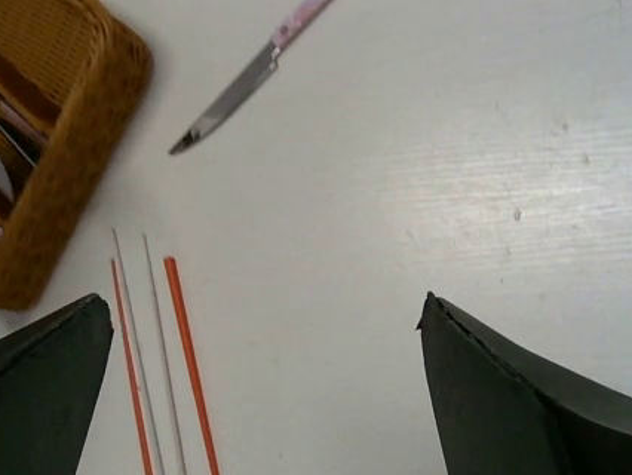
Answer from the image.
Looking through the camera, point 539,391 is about 8.8 cm away.
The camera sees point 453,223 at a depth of 35.8 cm.
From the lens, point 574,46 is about 34.0 cm away.
